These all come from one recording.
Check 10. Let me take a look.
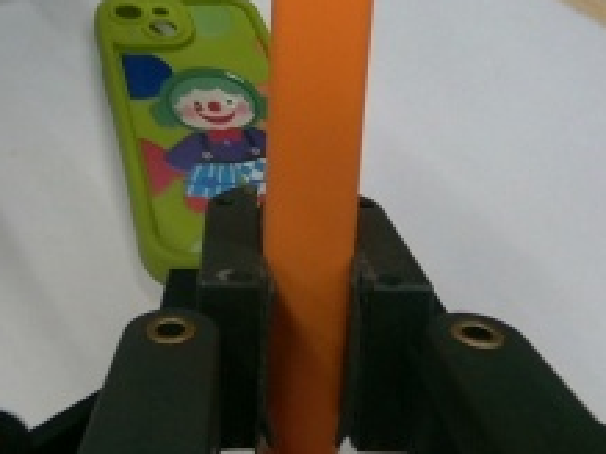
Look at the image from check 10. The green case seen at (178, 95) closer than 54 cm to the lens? Yes.
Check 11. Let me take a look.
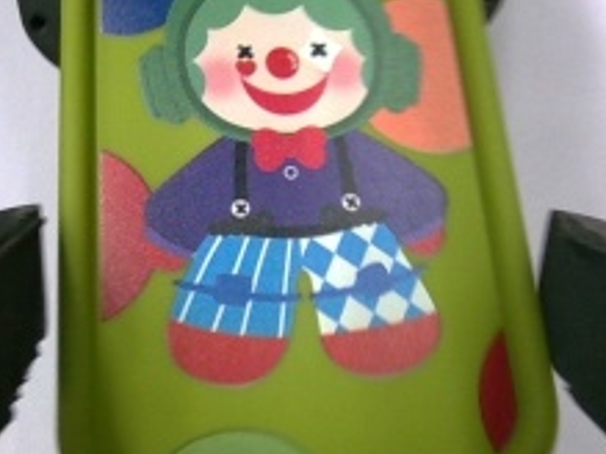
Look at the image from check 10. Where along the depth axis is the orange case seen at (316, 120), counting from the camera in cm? The estimated depth of the orange case seen at (316, 120) from the camera is 7.3 cm.
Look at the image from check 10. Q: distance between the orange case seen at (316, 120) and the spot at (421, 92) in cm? The real-world distance between the orange case seen at (316, 120) and the spot at (421, 92) is approximately 22.3 cm.
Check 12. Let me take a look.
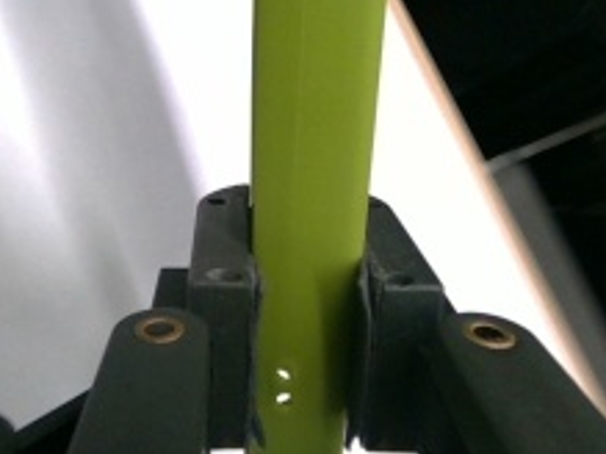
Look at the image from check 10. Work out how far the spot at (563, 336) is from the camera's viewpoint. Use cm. The estimated depth of the spot at (563, 336) from the camera is 21.5 cm.
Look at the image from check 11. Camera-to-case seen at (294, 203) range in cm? Measured from the camera, the case seen at (294, 203) is 8.7 cm away.
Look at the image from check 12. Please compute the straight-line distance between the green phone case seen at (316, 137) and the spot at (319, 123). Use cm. The real-world distance between the green phone case seen at (316, 137) and the spot at (319, 123) is approximately 0.2 cm.
